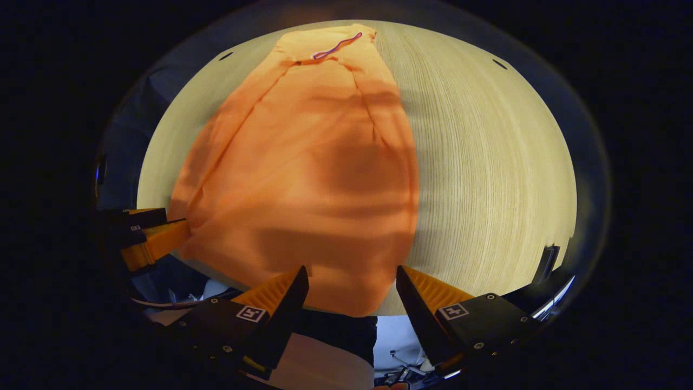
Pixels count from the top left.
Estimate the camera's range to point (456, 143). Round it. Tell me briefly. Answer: It's about 15 cm away.
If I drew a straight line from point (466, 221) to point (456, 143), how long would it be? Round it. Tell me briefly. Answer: Best guess: 10 cm.
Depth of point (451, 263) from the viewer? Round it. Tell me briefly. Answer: 14 cm or so.
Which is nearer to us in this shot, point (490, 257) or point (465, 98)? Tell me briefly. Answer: The closer one is point (490, 257).
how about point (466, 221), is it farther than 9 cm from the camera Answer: yes
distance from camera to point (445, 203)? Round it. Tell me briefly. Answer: Approximately 15 cm.
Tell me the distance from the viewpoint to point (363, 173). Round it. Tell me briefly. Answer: I'd estimate 16 cm.
